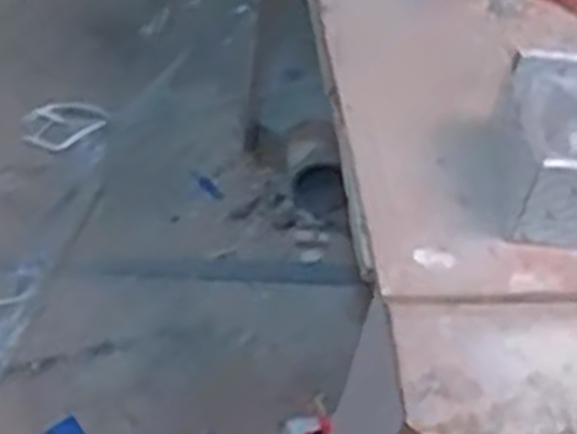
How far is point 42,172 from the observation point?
1917mm

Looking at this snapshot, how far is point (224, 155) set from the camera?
191.4 centimetres

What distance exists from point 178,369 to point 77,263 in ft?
0.874

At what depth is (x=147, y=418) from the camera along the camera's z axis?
161.9cm

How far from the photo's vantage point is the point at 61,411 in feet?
5.311

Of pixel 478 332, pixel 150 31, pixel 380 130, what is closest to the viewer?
pixel 478 332

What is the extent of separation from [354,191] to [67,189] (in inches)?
44.77

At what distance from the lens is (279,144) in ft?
6.232

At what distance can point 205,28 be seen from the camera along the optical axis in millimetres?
2109

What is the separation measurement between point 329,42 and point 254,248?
911mm

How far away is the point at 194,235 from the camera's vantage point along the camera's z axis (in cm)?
182.5

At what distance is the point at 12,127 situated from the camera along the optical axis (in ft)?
6.468

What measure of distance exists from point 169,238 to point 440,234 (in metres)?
1.063

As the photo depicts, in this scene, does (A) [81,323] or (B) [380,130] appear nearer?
(B) [380,130]

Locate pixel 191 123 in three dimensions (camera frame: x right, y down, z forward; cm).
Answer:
(-17.9, -17.3, 196.6)

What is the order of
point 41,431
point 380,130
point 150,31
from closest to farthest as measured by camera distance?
1. point 380,130
2. point 41,431
3. point 150,31

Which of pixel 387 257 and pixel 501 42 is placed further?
pixel 501 42

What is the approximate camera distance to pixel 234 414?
5.331ft

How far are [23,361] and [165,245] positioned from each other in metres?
0.304

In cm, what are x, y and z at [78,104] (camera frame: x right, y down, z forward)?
(-39.7, -21.2, 200.7)

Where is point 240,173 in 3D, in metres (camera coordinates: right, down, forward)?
(-0.086, -0.077, 1.895)

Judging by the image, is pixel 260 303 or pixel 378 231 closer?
pixel 378 231

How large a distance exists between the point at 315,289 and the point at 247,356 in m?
0.177
